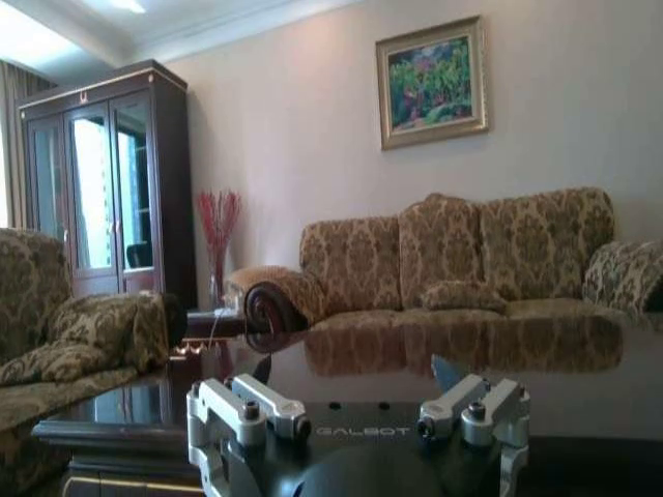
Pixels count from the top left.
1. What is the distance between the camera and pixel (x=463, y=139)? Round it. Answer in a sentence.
It's roughly 2.5 meters from the lens.
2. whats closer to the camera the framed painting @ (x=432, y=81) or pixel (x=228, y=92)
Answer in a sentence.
The nearer one is the framed painting @ (x=432, y=81).
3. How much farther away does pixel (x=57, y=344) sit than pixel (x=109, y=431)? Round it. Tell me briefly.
About 0.7 meters further away.
